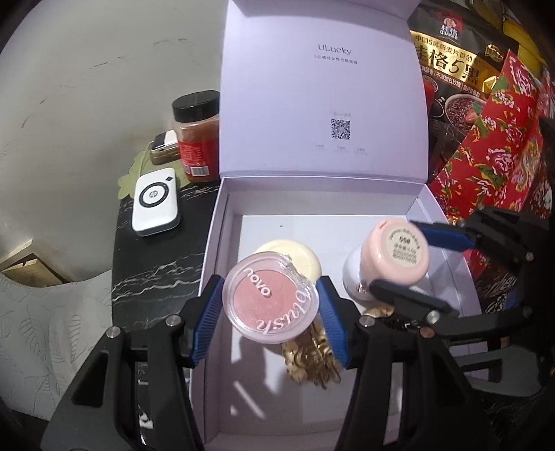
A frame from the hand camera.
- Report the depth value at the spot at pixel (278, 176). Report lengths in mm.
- The depth is 191 millimeters.
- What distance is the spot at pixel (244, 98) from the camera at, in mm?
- 170 millimeters from the camera.
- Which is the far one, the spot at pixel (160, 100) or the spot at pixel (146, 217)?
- The spot at pixel (160, 100) lies farther out.
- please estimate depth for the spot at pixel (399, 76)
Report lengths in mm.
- The camera is 157 millimeters from the spot at pixel (399, 76).
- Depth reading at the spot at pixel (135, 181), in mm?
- Close to 275 millimeters.
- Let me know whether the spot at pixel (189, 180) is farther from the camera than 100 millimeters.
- yes
